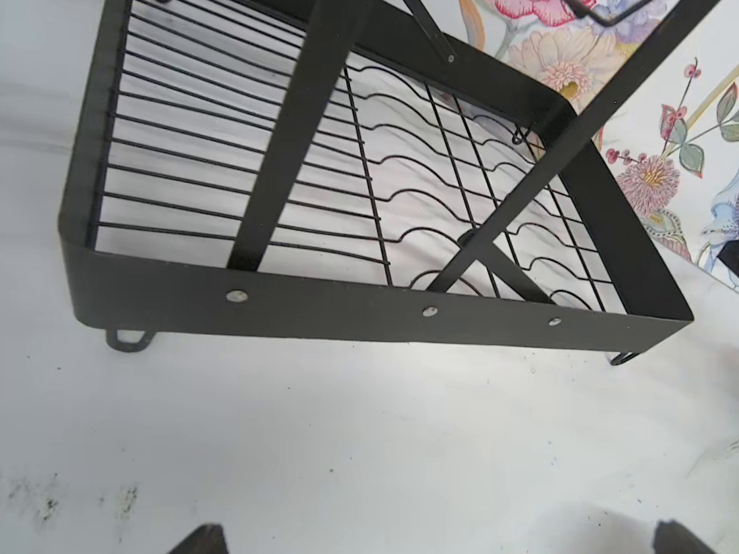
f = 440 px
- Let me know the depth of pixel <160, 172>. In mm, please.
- about 289 millimeters
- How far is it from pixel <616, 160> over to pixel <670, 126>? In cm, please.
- about 7.0 centimeters
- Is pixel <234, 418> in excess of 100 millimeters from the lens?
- yes
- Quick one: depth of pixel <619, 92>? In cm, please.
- about 15.2 centimeters
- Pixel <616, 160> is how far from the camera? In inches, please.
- about 21.5 inches
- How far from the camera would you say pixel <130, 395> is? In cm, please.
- about 21.6 centimeters
